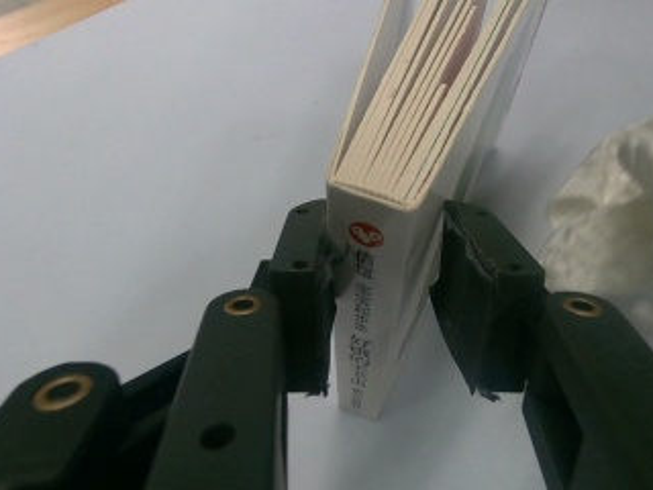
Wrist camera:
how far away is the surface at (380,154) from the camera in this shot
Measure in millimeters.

~84 mm

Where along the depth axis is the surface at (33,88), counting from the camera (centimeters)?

~30.3 cm

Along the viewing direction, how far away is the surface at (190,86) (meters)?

~0.302 m

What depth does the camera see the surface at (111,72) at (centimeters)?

~31.3 cm

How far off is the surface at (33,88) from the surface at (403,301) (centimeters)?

~31.1 cm

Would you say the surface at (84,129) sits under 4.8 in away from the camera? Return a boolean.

False

